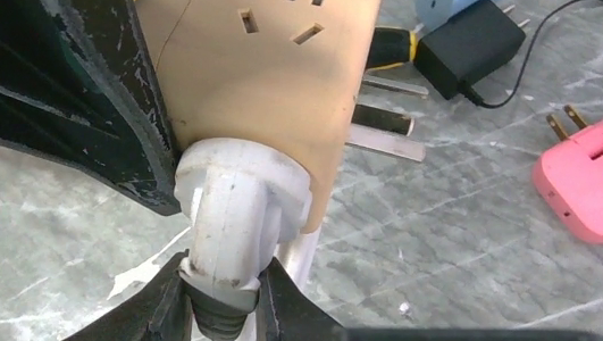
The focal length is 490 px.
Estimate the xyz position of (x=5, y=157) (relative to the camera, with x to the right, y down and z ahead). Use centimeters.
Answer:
(-20.0, -0.9, 31.3)

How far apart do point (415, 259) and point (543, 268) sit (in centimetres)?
6.6

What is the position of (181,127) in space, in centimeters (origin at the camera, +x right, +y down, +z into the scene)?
(-2.7, -0.9, 10.9)

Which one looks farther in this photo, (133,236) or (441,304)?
(133,236)

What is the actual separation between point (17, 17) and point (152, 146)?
36 mm

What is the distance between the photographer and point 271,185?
107 millimetres

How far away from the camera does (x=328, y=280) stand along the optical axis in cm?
27.4

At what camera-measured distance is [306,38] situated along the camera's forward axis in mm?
116

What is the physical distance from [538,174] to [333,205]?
0.366 feet

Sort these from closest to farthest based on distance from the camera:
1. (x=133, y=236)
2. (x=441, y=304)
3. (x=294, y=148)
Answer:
(x=294, y=148) < (x=441, y=304) < (x=133, y=236)

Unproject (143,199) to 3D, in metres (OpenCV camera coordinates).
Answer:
(-0.043, 0.008, 0.131)

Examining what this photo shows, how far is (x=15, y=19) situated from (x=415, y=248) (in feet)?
0.768

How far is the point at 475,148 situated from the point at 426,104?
0.039m

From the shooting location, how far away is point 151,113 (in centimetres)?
10.0

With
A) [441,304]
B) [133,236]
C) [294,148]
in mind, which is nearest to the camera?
[294,148]

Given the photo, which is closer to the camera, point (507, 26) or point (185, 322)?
point (185, 322)

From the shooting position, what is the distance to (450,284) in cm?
27.1

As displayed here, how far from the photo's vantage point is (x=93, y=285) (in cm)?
27.8

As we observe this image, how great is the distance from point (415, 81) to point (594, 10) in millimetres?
119

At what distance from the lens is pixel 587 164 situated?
276 millimetres

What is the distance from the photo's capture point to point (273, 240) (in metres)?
0.112

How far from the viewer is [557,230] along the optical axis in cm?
28.0

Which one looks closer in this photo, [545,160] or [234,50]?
[234,50]
